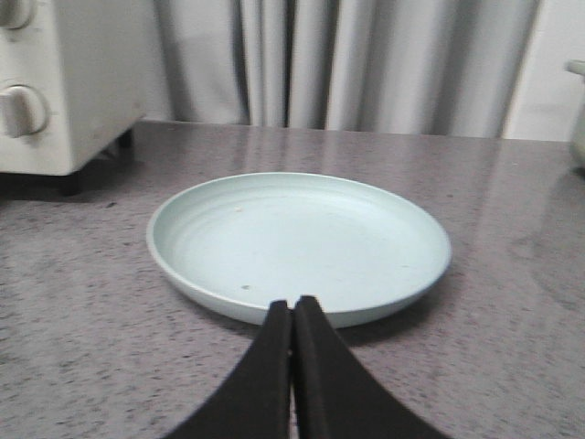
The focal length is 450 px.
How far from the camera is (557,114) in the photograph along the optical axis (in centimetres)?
66.6

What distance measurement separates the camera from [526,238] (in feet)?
1.228

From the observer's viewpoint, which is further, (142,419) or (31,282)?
(31,282)

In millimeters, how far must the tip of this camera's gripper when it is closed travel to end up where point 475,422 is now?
132

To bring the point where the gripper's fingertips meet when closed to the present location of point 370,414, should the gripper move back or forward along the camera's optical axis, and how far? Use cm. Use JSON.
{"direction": "back", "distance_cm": 5.2}

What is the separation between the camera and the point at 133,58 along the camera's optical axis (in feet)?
1.585

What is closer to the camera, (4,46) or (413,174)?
(4,46)

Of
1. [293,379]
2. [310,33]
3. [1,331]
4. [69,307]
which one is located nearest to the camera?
[293,379]

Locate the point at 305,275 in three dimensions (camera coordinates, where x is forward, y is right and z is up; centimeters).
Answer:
(29.3, 0.6, -4.3)

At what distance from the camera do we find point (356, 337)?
247 mm

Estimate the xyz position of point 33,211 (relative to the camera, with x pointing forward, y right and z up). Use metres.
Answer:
(0.359, -0.209, -0.001)

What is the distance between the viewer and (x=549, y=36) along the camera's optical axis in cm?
62.0

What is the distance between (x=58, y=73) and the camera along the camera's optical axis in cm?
32.7

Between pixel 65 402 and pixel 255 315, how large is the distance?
0.298 feet

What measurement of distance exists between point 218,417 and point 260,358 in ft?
0.061

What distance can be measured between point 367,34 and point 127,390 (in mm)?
570

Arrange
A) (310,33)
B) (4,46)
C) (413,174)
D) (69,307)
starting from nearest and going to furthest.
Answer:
(69,307) → (4,46) → (413,174) → (310,33)

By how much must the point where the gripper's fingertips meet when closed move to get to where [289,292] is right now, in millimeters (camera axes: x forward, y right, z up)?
(158, -5, -19)

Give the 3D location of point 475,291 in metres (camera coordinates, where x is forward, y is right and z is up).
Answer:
(0.296, 0.118, -0.054)

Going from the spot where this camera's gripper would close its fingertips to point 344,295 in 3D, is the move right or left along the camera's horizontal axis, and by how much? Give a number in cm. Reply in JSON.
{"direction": "right", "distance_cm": 2.9}

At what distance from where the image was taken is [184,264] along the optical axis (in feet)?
0.958

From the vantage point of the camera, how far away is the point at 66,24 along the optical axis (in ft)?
1.078

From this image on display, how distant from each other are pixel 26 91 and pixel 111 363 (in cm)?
22.1

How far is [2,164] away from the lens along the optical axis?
35.4 centimetres

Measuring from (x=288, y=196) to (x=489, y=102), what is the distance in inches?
16.51

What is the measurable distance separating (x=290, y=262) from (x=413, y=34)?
0.462 meters

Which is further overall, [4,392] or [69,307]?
[69,307]
